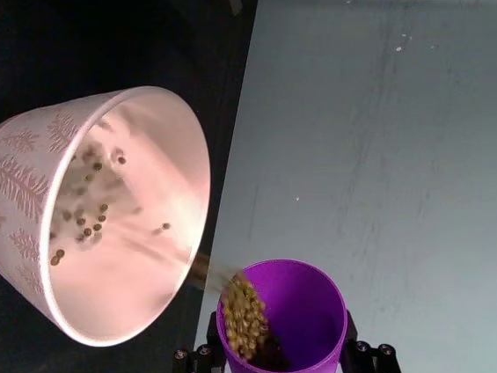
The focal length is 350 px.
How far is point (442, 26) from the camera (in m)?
0.636
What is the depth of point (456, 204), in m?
0.631
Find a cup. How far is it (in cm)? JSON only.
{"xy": [300, 318], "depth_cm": 16.6}
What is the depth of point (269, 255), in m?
0.734
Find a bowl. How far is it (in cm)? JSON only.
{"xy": [28, 204], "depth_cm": 12.4}
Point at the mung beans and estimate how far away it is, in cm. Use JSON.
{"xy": [242, 317], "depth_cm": 15.3}
